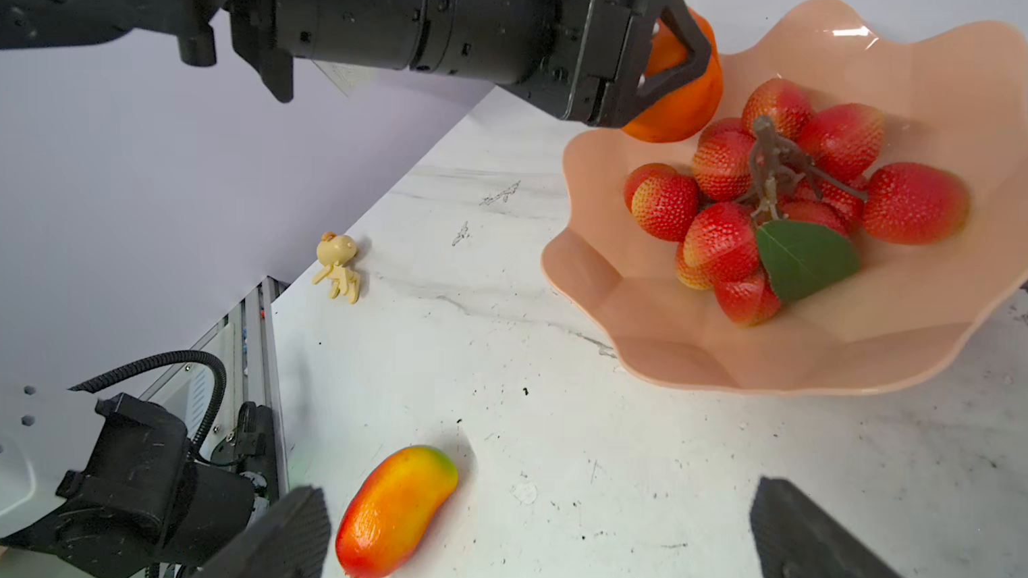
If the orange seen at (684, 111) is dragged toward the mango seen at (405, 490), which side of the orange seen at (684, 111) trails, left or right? right
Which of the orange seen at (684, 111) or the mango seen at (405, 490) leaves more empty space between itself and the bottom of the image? the orange
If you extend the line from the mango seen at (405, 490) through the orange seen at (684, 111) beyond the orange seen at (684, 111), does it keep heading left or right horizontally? right
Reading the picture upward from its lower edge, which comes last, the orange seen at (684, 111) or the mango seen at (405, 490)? the orange
